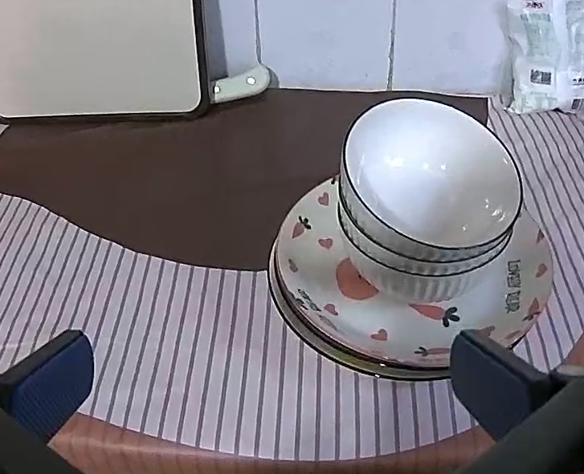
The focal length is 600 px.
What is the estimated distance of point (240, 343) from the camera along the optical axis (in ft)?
1.37

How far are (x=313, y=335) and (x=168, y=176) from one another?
0.26 meters

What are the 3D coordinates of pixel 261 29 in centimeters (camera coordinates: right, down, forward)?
(-3.3, -23.0, 63.5)

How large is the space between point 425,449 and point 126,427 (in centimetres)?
19.2

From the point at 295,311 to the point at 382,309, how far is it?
6.3 centimetres

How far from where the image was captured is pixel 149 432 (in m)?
0.37

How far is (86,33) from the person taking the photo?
1.911 feet

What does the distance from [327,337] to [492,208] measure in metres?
0.13

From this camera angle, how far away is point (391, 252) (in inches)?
13.80

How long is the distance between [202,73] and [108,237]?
21.2cm

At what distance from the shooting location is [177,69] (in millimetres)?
603

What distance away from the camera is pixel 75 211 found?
20.76 inches

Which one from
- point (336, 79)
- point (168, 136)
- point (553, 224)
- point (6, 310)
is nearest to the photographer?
point (6, 310)

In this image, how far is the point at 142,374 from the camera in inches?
15.72

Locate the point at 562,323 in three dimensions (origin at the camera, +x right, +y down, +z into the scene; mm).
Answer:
(206, 68, 419)

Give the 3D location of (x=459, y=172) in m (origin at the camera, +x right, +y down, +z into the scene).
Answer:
(0.113, -0.042, 0.392)

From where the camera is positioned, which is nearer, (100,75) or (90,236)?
(90,236)

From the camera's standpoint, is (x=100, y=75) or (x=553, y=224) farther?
(x=100, y=75)

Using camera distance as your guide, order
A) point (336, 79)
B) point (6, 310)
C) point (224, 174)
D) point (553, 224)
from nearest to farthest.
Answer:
point (6, 310) < point (553, 224) < point (224, 174) < point (336, 79)

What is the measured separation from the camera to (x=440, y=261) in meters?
0.34

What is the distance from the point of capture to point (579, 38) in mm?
585

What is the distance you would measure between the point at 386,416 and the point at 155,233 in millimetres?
251

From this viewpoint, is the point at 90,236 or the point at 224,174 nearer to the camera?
the point at 90,236
